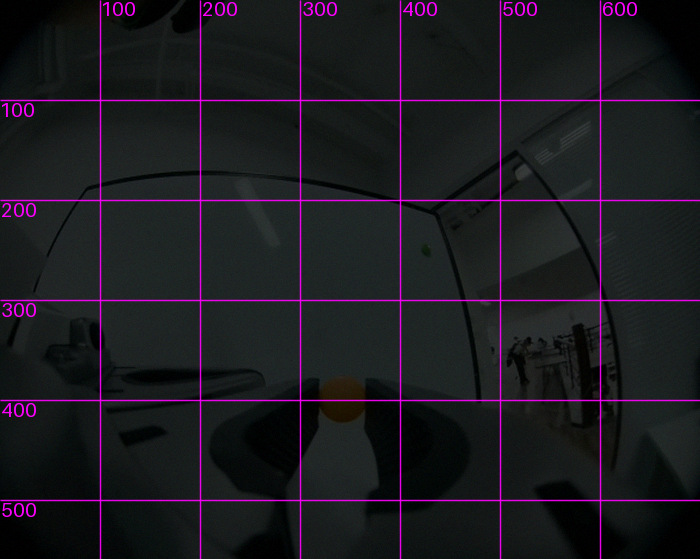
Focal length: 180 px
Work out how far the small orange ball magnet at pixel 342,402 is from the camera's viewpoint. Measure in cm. Somewhere near 9.7 centimetres.
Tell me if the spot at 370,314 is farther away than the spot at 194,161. nope
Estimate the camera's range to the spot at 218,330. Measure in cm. Maybe 22.9 centimetres.
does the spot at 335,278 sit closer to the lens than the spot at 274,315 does nope
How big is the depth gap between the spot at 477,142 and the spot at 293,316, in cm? 70.1 centimetres.
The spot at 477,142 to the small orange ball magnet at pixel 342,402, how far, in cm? Looks like 167.2 centimetres.
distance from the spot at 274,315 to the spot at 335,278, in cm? Best guess: 12.5 centimetres.
